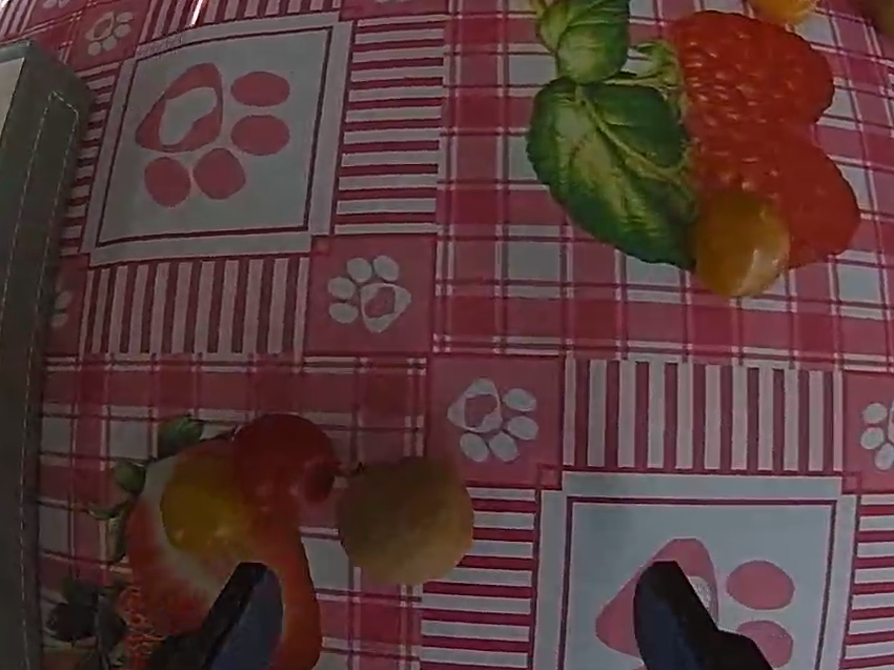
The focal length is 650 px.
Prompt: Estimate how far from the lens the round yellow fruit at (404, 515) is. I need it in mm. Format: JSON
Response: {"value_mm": 122}

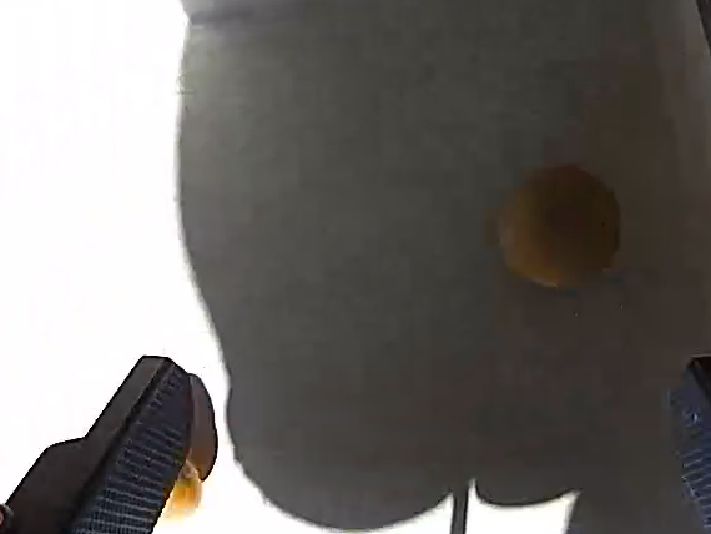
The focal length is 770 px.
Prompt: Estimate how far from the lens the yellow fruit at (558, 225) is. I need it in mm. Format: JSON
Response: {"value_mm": 164}

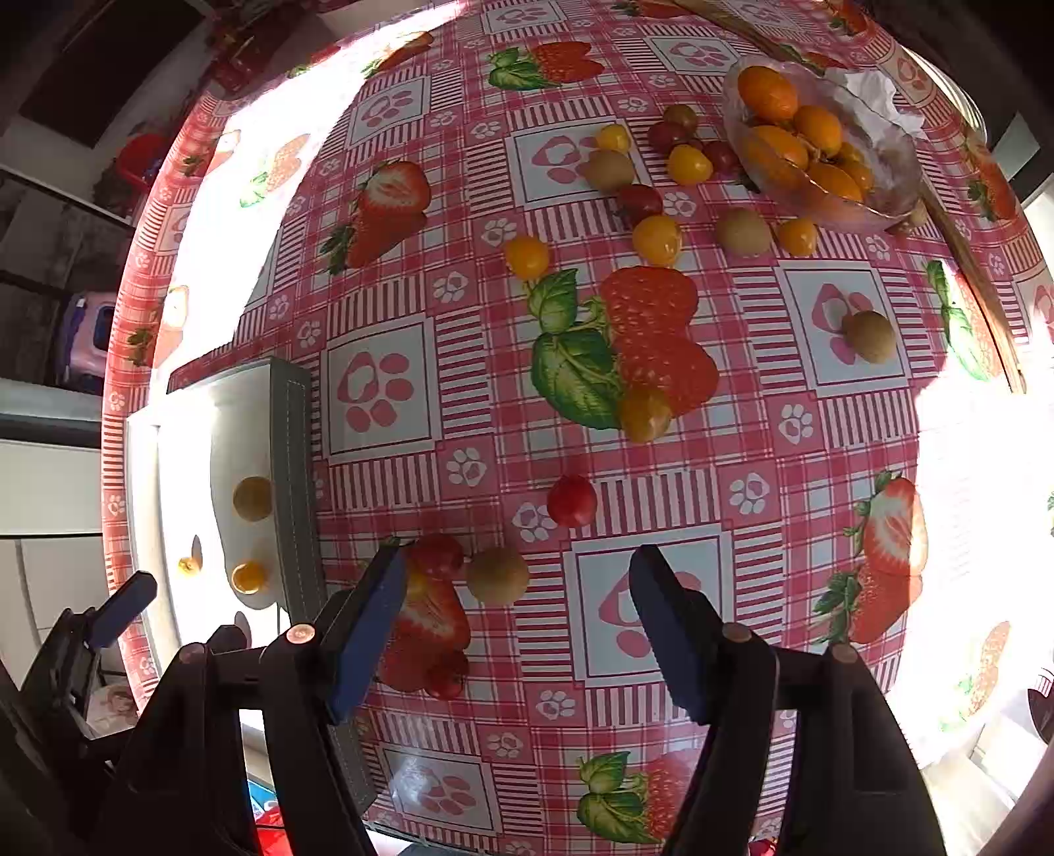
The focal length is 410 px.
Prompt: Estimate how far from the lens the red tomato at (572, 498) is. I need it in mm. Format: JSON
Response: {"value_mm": 160}

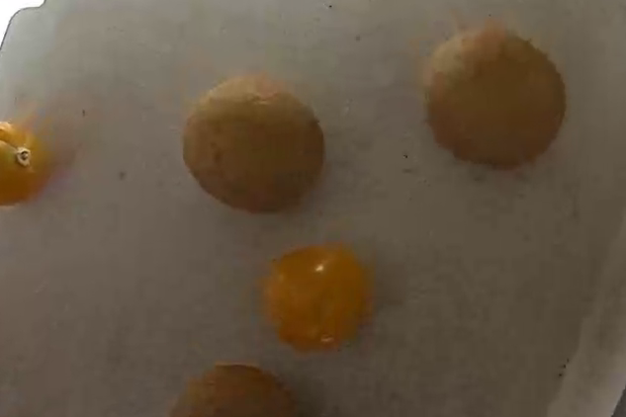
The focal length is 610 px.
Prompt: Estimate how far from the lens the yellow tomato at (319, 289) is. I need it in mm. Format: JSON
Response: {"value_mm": 112}

